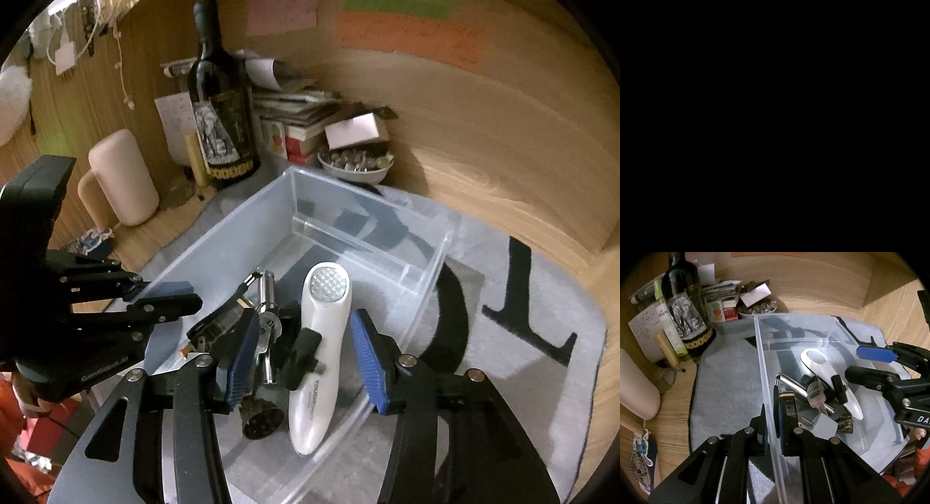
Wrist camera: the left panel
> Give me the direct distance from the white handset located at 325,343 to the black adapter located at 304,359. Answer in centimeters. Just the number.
1.9
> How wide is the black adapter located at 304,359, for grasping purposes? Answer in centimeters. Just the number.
2.1
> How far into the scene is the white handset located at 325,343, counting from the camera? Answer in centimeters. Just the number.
15.8
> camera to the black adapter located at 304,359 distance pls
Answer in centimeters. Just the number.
14.9
